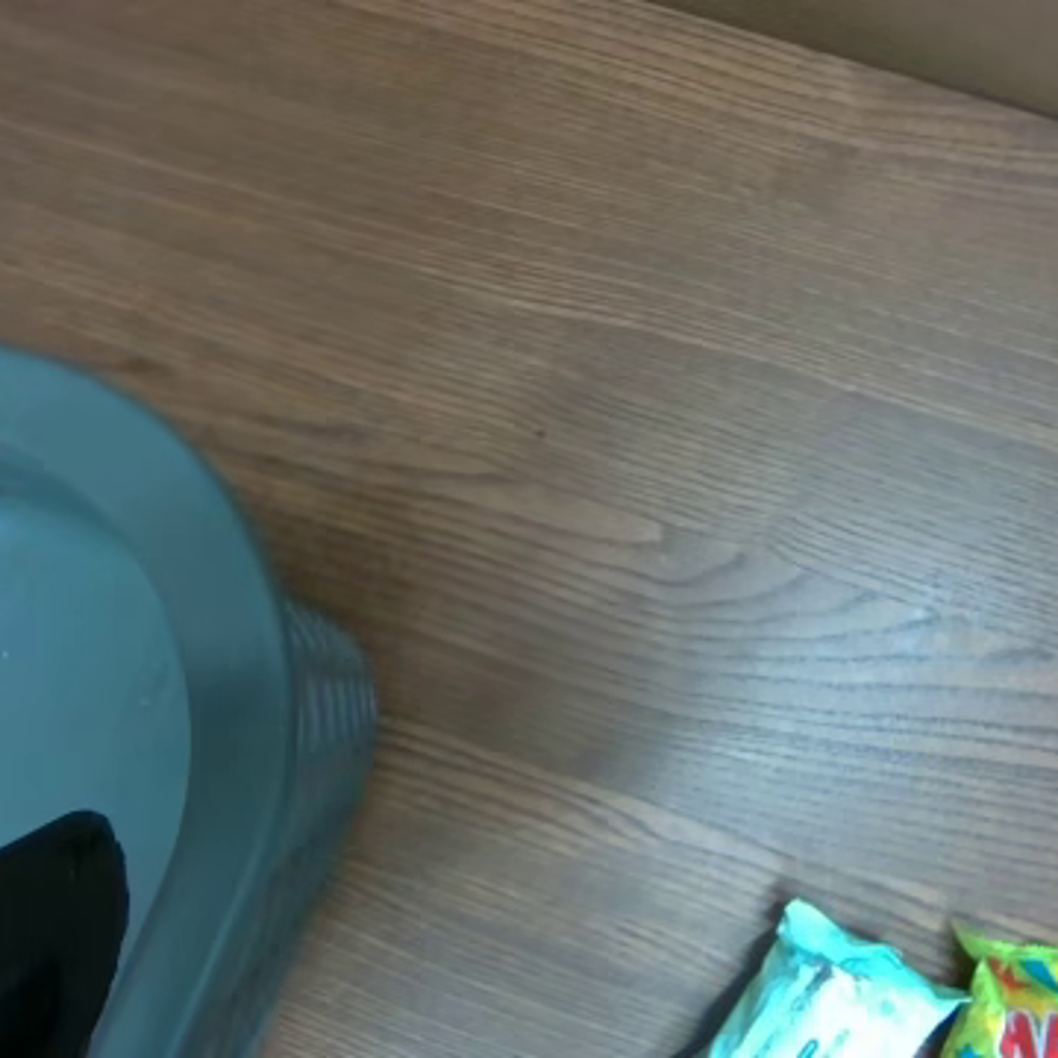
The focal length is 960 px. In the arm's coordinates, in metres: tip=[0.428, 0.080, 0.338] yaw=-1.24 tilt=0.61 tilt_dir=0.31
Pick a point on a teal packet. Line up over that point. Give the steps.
Teal packet: at (833, 1003)
Where the gripper would land: (597, 718)
Gap right in the picture ≈ 0.097 m
Gap up in the picture ≈ -0.113 m
Picture right, in the arm's axes = (cos(yaw), sin(yaw)) = (cos(-1.24), sin(-1.24)) = (0.325, -0.946)
Picture up, in the arm's axes = (-sin(yaw), cos(yaw)) = (0.946, 0.325)
Move = gap right × picture right + gap up × picture up = 0.097 × (0.325, -0.946) + (-0.113) × (0.946, 0.325) = (-0.075, -0.128) m
Target = tip + move = (0.428, 0.080) + (-0.075, -0.128) = (0.353, -0.048) m
Length of the move = √((-0.075)² + (-0.128)²) = 0.148 m
Lined up before moving (within 0.02 m)? 0.148 ≥ 0.02, so no
